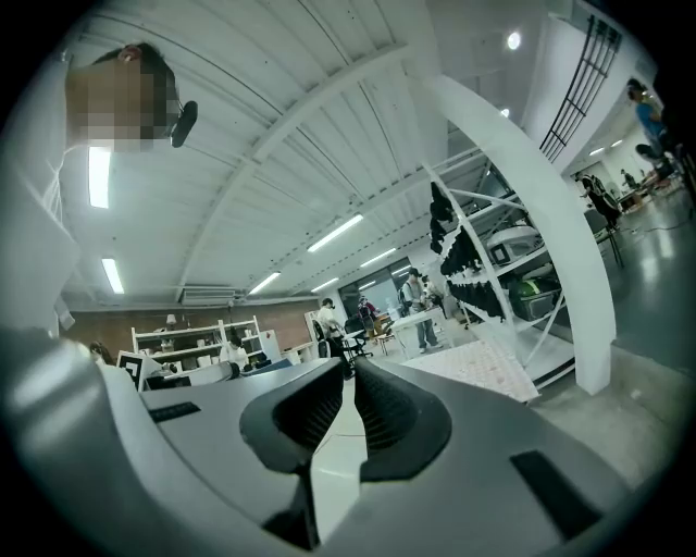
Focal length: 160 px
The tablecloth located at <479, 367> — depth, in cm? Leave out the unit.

63.2

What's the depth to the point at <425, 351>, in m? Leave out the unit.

2.785

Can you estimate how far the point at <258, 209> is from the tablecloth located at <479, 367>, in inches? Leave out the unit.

114.3

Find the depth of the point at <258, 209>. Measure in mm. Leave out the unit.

2156

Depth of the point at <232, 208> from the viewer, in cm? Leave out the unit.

191.6

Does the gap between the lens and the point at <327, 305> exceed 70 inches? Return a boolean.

True

